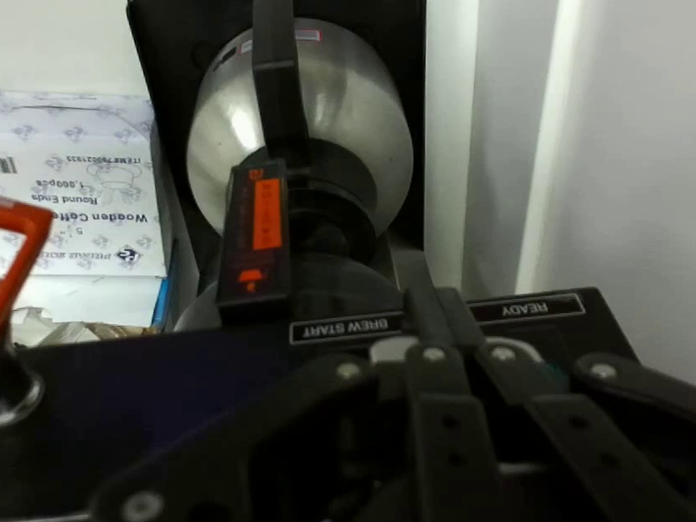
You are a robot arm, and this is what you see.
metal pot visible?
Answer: yep
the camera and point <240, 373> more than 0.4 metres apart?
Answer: nope
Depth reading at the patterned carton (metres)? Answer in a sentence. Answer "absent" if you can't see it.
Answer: Its depth is about 0.48 metres.
